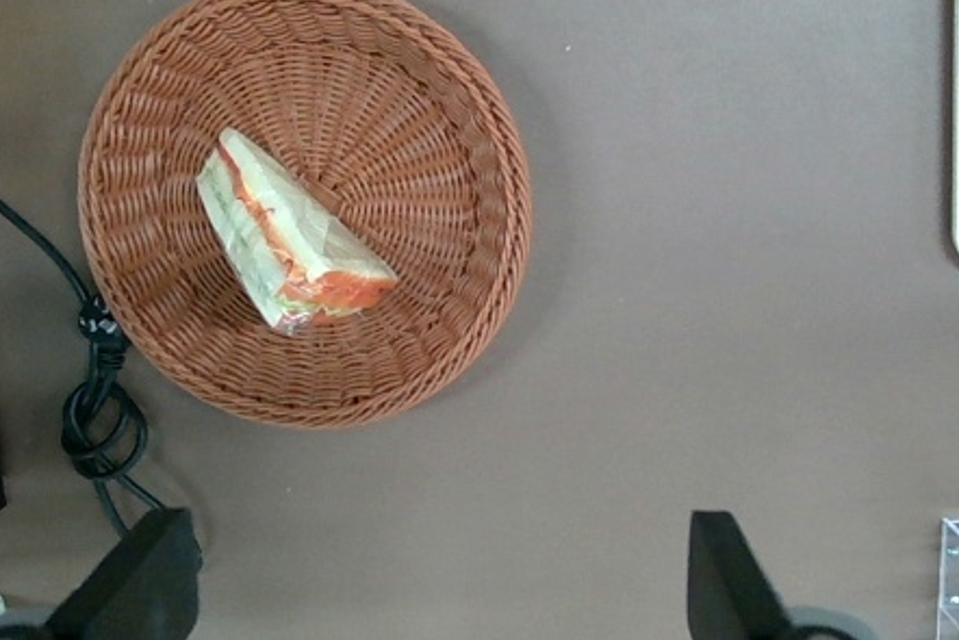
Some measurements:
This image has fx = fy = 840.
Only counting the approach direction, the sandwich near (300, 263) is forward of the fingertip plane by 32 cm.
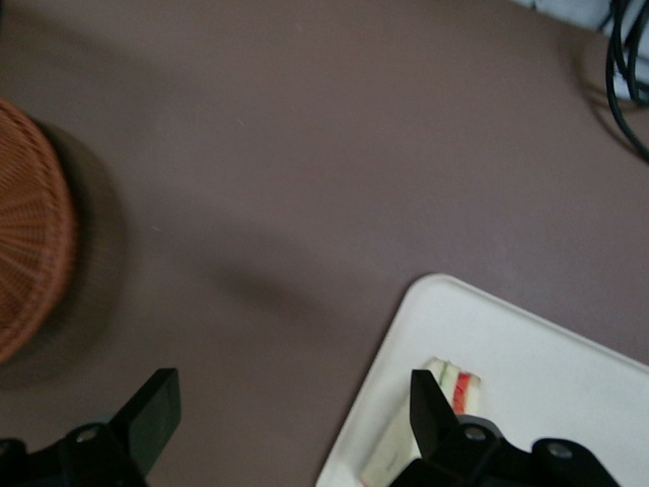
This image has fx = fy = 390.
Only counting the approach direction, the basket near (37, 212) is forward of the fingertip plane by 26 cm.
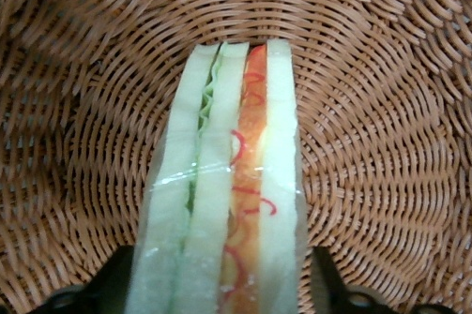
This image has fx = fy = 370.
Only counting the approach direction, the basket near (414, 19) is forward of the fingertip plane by 4 cm.
